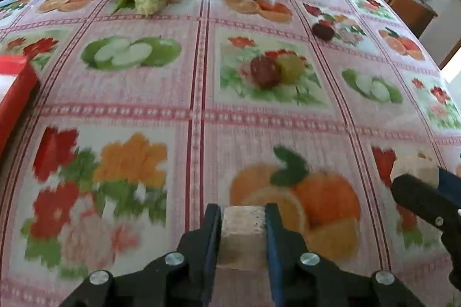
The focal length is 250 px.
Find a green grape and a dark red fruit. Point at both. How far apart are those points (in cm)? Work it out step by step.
Green grape: at (291, 67), depth ≈ 18.5 cm
Dark red fruit: at (265, 69), depth ≈ 17.9 cm
Difference across the image ≈ 2.1 cm
Depth difference = 18.5 - 17.9 = 0.6 cm
Straight-line distance = √(difference across the image² + depth difference²) = √(2.1² + 0.6²) = 2.2 cm
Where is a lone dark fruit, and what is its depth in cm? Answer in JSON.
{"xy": [323, 30], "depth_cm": 25.0}
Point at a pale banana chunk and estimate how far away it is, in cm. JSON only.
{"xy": [243, 243], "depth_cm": 10.1}
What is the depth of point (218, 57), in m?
0.195
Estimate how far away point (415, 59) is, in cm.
29.8
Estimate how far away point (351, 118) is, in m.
0.195
